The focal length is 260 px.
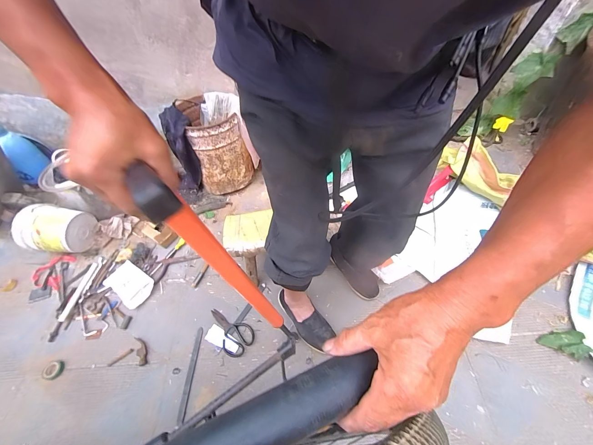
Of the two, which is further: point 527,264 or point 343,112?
point 343,112

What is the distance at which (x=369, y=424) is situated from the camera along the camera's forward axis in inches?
7.73

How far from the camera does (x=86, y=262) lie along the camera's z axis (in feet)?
3.60

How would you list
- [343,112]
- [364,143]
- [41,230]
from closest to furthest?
[343,112] < [364,143] < [41,230]

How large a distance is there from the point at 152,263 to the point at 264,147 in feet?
2.94

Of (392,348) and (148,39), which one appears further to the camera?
(148,39)

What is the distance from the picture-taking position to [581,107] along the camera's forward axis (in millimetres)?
201

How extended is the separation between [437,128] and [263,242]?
1.891 ft

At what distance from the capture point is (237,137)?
110.7 cm

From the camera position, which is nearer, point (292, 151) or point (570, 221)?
point (570, 221)

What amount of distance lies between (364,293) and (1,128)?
6.169 feet

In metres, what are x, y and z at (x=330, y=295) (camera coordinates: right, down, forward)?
(0.128, 0.273, 0.954)

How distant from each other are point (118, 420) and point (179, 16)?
142.9cm

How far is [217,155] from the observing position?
43.60 inches

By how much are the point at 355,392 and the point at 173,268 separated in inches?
40.01

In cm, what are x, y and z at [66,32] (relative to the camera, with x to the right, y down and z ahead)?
(-19.2, -15.9, 21.5)

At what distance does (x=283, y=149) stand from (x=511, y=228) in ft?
1.04

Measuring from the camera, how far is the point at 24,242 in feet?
3.22

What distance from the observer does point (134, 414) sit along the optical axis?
764 millimetres

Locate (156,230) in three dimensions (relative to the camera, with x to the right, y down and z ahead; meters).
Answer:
(-0.608, 0.036, 1.113)

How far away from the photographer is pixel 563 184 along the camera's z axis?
0.18 metres

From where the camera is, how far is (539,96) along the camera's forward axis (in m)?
1.31

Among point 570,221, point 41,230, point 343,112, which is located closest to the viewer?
point 570,221
